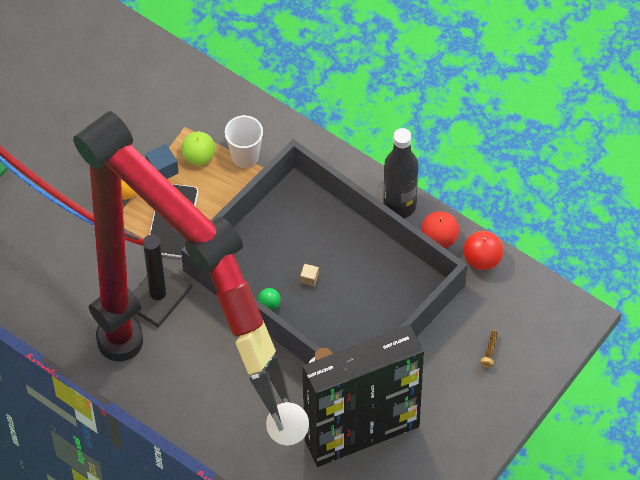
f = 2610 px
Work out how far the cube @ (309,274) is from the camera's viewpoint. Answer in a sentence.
The camera is separated from the cube @ (309,274) by 15.0 feet.

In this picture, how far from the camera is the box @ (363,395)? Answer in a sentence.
The camera is separated from the box @ (363,395) by 14.0 feet.

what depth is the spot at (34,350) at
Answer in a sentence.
The estimated depth of the spot at (34,350) from the camera is 14.4 feet.

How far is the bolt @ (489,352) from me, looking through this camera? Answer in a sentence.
Looking through the camera, the bolt @ (489,352) is about 14.8 feet away.

